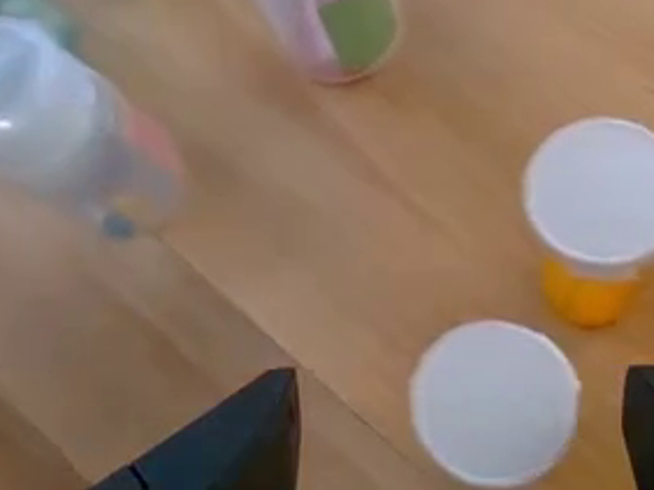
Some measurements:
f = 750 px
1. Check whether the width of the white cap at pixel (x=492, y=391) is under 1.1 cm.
no
